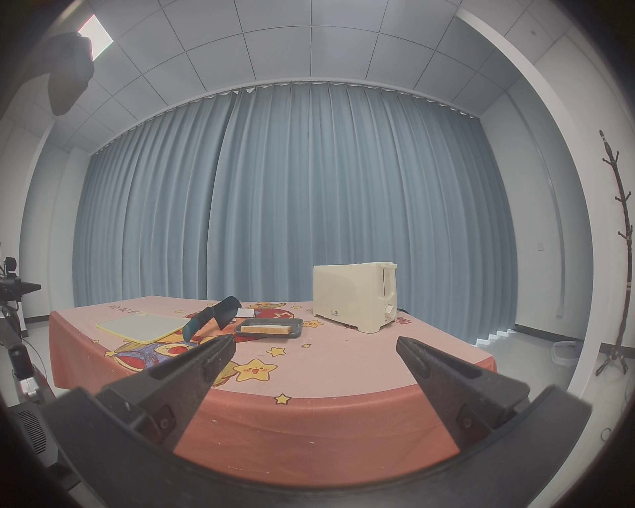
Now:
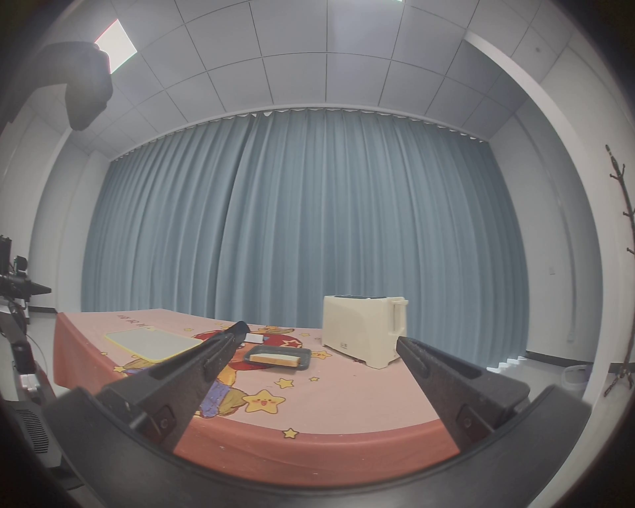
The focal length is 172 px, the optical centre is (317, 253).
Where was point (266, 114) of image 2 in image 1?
[248, 90]
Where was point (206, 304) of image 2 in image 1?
[198, 287]
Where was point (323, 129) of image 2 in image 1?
[308, 103]
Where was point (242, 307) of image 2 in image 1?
[234, 287]
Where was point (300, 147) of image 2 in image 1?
[284, 122]
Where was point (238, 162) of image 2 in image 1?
[221, 141]
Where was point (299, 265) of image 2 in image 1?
[289, 241]
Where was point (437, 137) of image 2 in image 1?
[426, 111]
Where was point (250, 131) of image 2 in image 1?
[233, 109]
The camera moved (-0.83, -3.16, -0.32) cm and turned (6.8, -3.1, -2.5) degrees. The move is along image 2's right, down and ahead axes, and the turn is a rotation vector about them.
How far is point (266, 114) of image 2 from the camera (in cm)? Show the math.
Match in image 1: (248, 90)
Lens distortion: too large to triangulate
Depth by eye: about 160.2 cm
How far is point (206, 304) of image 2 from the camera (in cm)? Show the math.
Match in image 1: (198, 287)
Lens distortion: too large to triangulate
Depth by eye: about 118.4 cm
